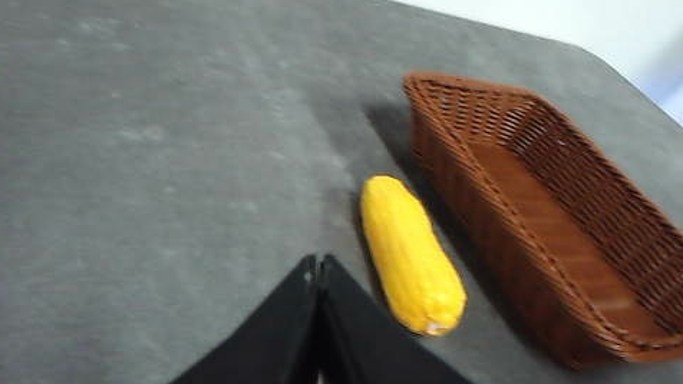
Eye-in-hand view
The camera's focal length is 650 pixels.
How far must I translate sideways so my jaws align with the yellow corn cob?
Answer:
Right by 6.2 centimeters.
How far past the fingertips, in the pointing direction, is the yellow corn cob?
Answer:
Approx. 21.4 centimeters.
In this camera frame, is the yellow corn cob above or below where the gripper is pointing, i.e. should it move up or down?
Answer:
Down.
